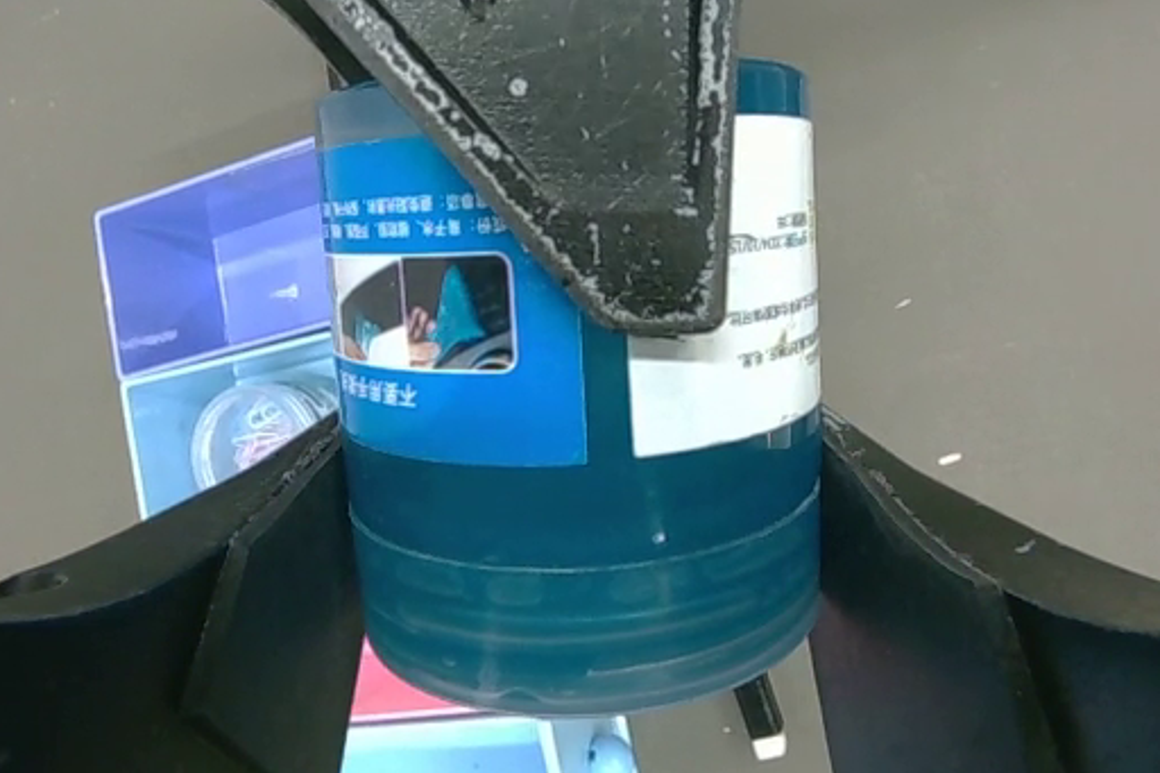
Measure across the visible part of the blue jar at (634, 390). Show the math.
Physical span ~ 6.0 cm
Endpoints: (344, 408), (819, 379)
Span in pixels = sqrt((819 - 344)**2 + (408 - 379)**2) = 476 px
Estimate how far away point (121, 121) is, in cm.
46.2
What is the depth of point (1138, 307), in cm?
31.9
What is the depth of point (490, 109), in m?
0.081
